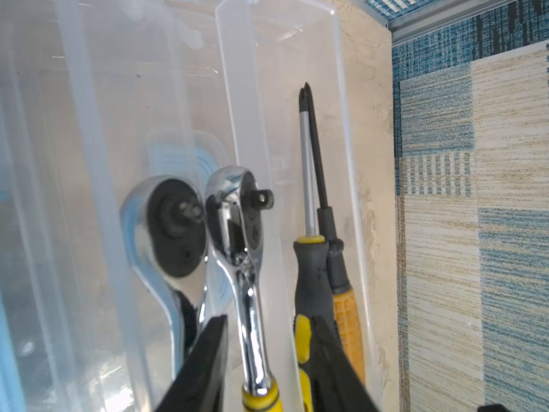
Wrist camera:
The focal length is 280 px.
Q: How far sideways, vertically and forward or back is the yellow-handled ratchet near (244,260) from the tool tip? Round it. Spell it out.
A: left: one centimetre, up: one centimetre, forward: two centimetres
